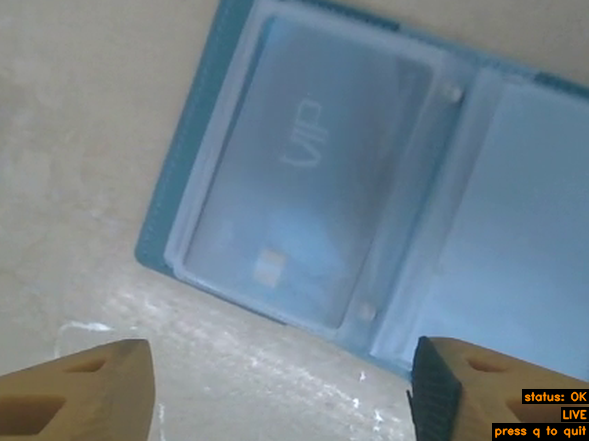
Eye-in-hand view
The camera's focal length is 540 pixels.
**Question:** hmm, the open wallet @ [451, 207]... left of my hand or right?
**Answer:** Right.

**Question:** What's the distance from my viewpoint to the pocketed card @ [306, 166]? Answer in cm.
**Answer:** 17.2 centimeters.

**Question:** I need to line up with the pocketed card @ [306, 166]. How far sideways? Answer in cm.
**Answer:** Right: 0.6 centimeters.

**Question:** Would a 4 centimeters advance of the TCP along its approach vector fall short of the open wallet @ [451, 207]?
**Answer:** Yes.

